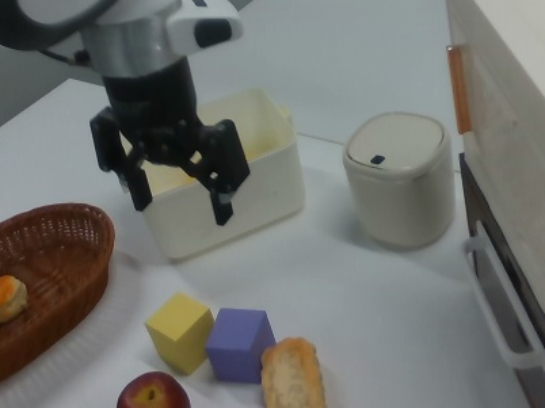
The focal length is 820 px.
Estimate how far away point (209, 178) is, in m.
0.725
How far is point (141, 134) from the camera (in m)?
0.735
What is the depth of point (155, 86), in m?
0.676
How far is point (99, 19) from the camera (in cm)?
63.8
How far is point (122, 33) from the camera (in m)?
0.641
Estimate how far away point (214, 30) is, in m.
0.676
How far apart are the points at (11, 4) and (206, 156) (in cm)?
24.3
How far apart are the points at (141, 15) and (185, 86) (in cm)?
8.1
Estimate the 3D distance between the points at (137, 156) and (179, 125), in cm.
6.1
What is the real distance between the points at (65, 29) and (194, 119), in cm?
16.4
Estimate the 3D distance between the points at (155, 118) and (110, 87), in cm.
4.5
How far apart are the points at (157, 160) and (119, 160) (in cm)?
5.6
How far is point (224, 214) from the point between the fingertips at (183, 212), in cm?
5.3
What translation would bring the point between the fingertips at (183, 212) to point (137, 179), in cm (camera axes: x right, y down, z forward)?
-4.4, -3.1, 0.2
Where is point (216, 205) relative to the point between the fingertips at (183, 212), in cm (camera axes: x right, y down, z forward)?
3.4, -1.1, -4.2
